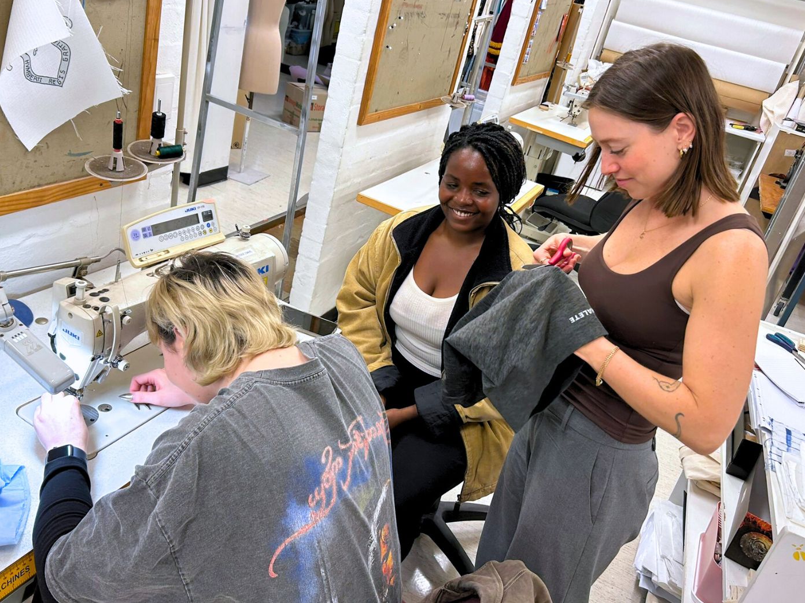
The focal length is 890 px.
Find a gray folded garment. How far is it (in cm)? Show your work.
Location: (520, 344)
Edges: (453, 404), (578, 287)
Size in pixels = sqrt((578 - 453)^2 + (404 - 287)^2) = 171 px
Real size ≈ 29.0 cm
Depth = focal length * real size / size in pixels = 890 * 29.0 / 171 = 150.9 cm
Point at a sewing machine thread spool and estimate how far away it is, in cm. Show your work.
Location: (115, 159)
Edges: (115, 112), (117, 181)
Size in pixels = sqrt((117 - 115)^2 + (181 - 112)^2) = 69 px
Real size ≈ 13.9 cm
Depth = focal length * real size / size in pixels = 890 * 13.9 / 69 = 179.3 cm
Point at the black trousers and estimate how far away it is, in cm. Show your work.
Location: (420, 457)
Edges: (405, 557), (414, 367)
Size in pixels = sqrt((414 - 405)^2 + (557 - 367)^2) = 190 px
Real size ≈ 42.9 cm
Depth = focal length * real size / size in pixels = 890 * 42.9 / 190 = 201.0 cm
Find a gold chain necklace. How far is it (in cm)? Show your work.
Location: (665, 223)
Edges: (638, 233), (712, 197)
Size in pixels = sqrt((712 - 638)^2 + (233 - 197)^2) = 82 px
Real size ≈ 14.1 cm
Depth = focal length * real size / size in pixels = 890 * 14.1 / 82 = 153.0 cm
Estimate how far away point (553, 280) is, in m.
1.474
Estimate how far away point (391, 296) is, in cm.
210.1
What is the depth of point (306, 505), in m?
1.294
